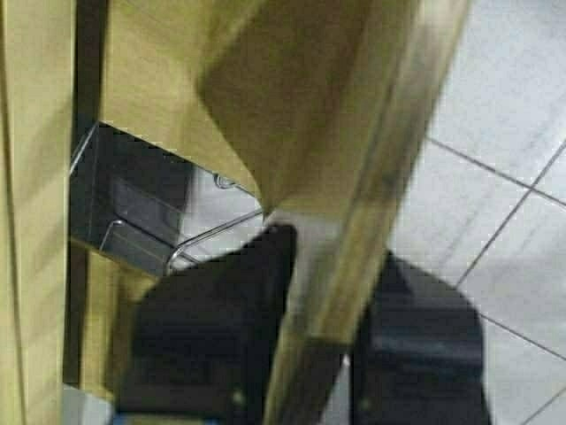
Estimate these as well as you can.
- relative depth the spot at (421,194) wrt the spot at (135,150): -0.20 meters
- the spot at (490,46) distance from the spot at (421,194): 0.27 meters
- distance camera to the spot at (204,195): 1.14 meters
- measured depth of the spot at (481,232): 0.95 meters
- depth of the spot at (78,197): 1.16 meters
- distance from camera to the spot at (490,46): 0.79 meters
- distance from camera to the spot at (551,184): 0.86 meters
